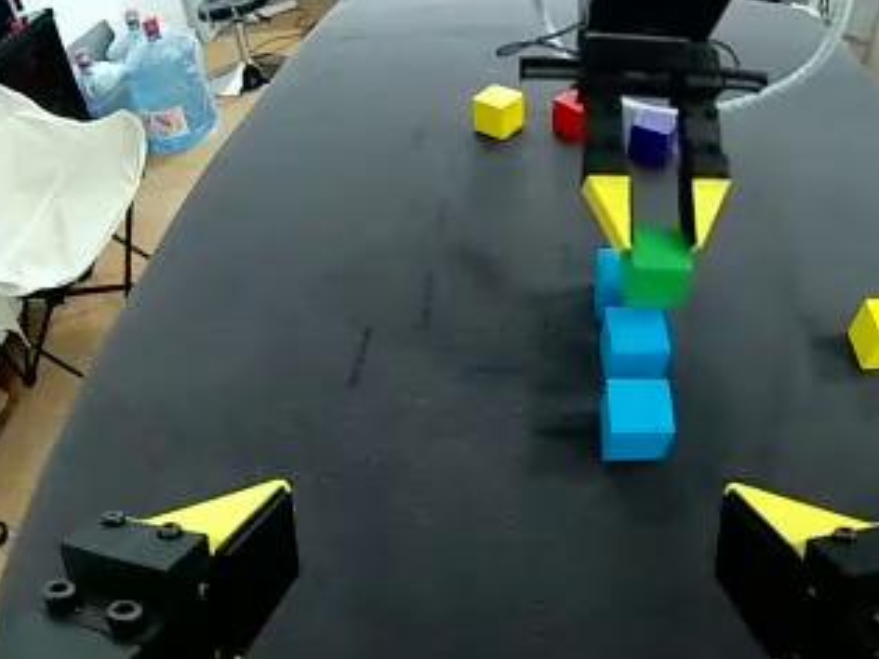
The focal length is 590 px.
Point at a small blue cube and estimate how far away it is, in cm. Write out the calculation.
Position in the image: (634, 403)
Endpoints: (639, 381), (639, 459)
Size in pixels = 459 - 381 = 78 px
Real size ≈ 3.8 cm
Distance from the camera = focal length × real size / size in pixels = 590 × 3.8 / 78 = 28.7 cm
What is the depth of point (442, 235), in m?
0.394
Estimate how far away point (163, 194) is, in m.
1.715
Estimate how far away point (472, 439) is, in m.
0.289
